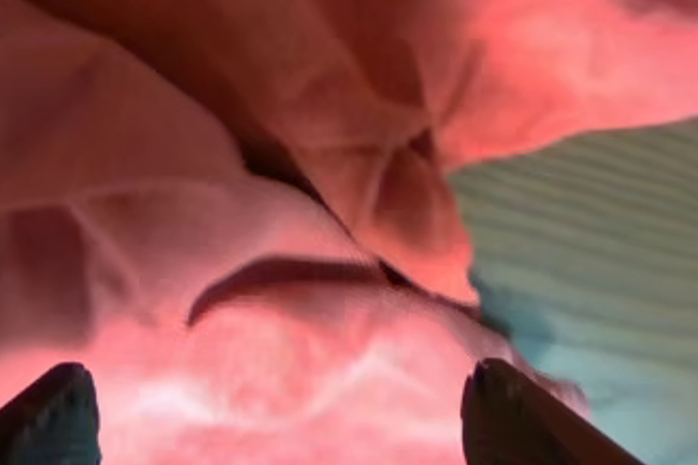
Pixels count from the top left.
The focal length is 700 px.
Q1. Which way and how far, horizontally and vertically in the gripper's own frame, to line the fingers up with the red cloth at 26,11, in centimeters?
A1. 3.5 cm to the left, then 4.7 cm up

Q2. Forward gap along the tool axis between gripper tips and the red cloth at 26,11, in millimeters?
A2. 26 mm

